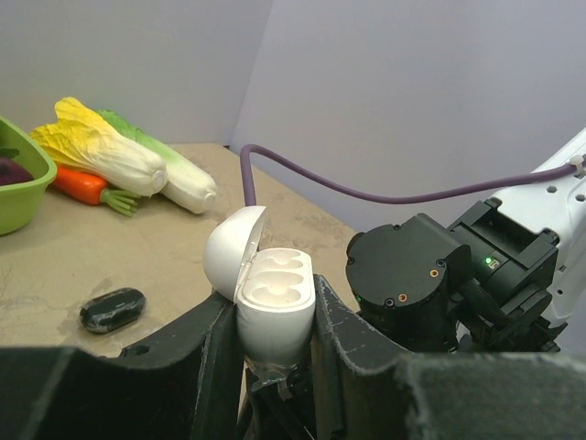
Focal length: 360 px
Input: How far off is the surface at column 398, row 280 from whoever took this picture (meters)?
Output: about 0.192 meters
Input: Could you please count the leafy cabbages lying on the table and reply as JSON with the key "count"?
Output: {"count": 2}
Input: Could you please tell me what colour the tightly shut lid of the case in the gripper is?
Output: The lid is white, but it's open.
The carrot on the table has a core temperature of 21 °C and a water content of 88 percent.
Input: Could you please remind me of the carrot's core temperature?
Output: 21 °C
Input: What depth does the camera see the surface at column 474, row 85 at (meters)?
Output: about 0.678 meters
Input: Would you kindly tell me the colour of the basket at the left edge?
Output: Green
Input: Say which is nearer to the lens: the white charging case seen at column 276, row 316 or the surface at column 512, row 53.
Output: the white charging case seen at column 276, row 316
